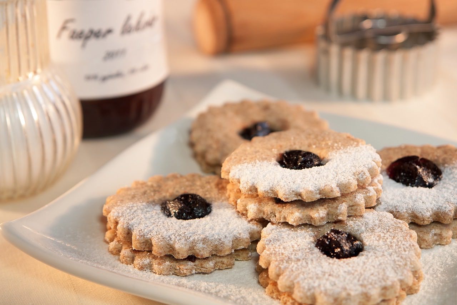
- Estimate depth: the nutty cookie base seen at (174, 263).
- About 31.3 centimetres
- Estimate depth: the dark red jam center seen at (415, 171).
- About 33.7 centimetres
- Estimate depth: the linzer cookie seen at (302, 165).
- About 32.8 centimetres
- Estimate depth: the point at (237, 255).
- About 31.9 centimetres
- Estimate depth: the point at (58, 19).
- About 38.4 centimetres
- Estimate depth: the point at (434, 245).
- About 32.4 centimetres
